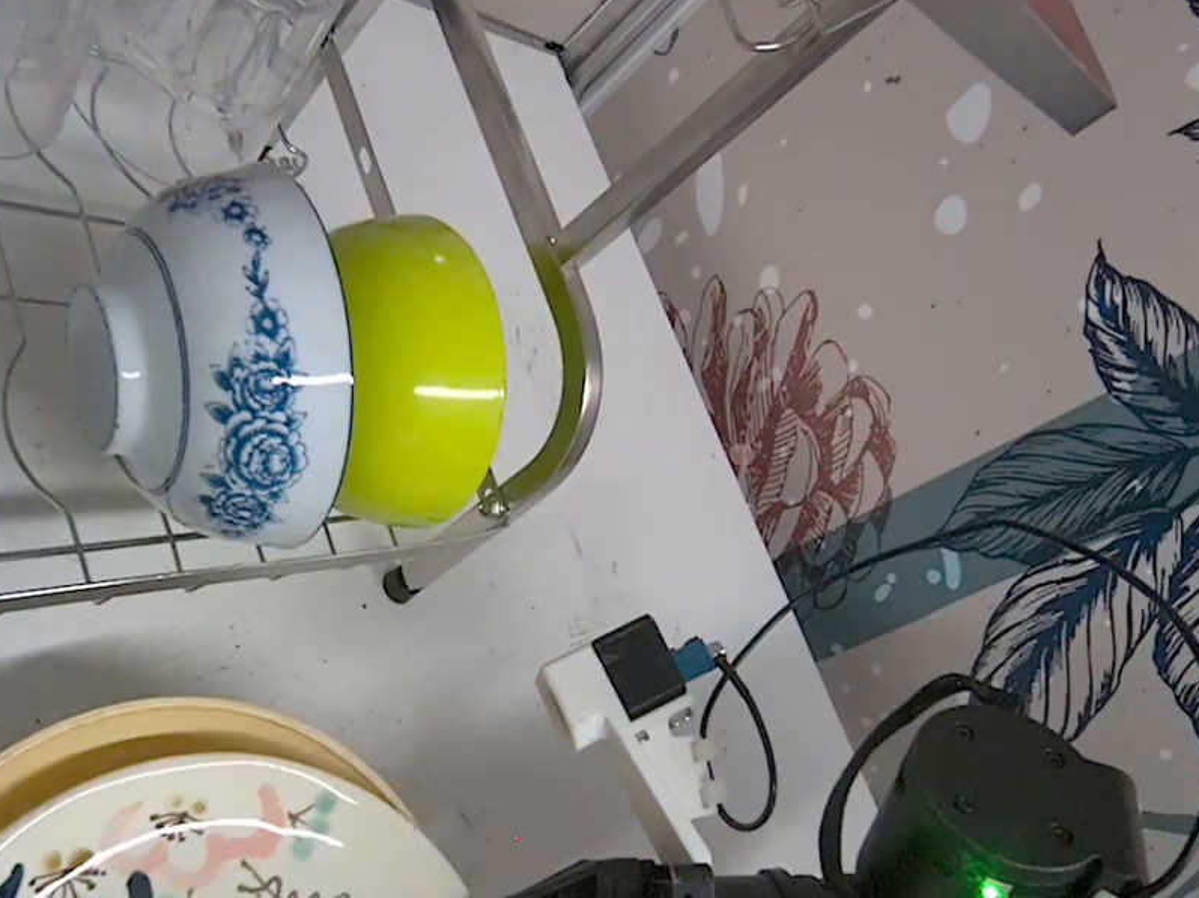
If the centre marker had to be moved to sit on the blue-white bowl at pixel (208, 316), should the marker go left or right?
left
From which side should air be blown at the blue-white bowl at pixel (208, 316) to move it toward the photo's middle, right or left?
left
